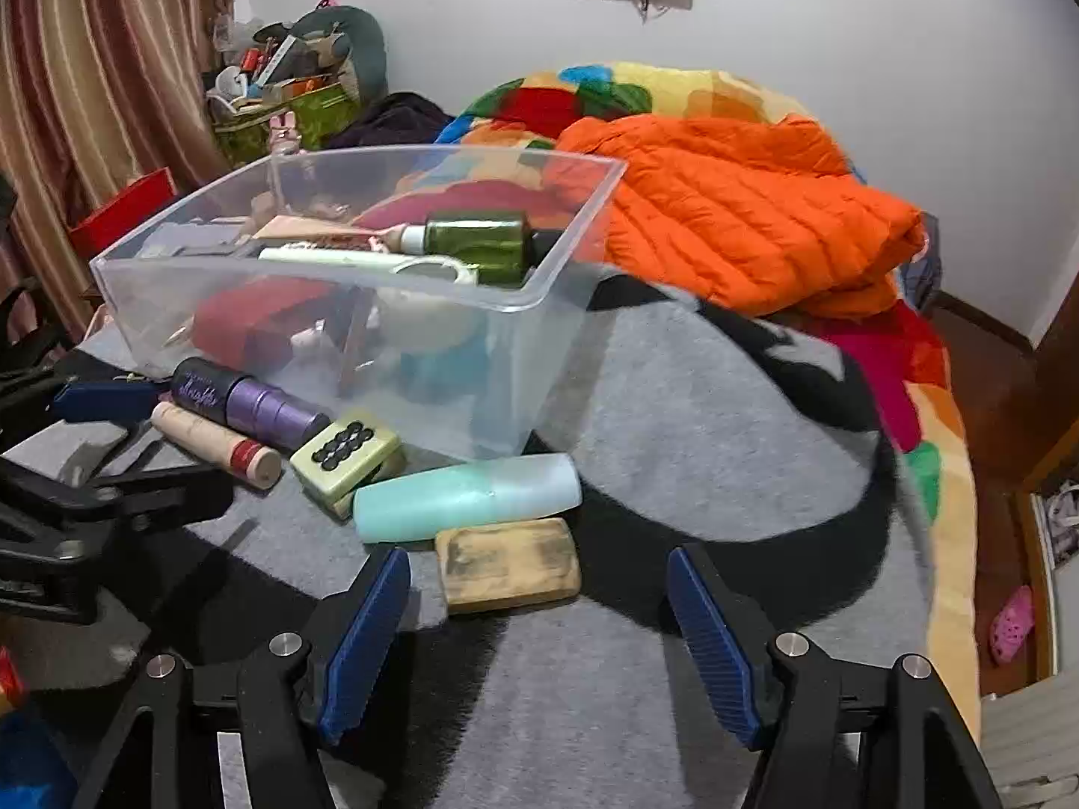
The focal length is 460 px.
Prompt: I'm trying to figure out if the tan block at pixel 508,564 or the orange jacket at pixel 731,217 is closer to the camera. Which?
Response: The tan block

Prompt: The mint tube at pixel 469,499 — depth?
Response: 13.8 centimeters

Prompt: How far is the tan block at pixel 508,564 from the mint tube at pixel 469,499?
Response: 2.3 centimeters

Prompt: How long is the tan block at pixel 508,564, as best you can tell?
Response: 4.0 centimeters

